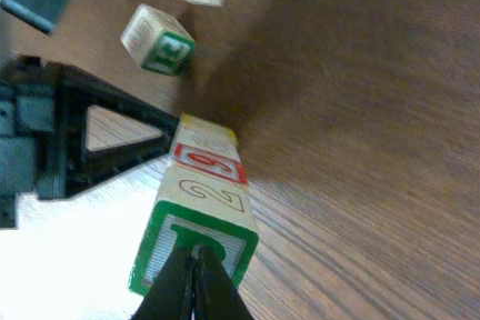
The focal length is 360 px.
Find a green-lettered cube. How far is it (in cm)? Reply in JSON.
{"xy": [158, 42], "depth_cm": 22.0}
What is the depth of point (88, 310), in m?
0.292
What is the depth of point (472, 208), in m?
0.134
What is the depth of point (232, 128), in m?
0.212
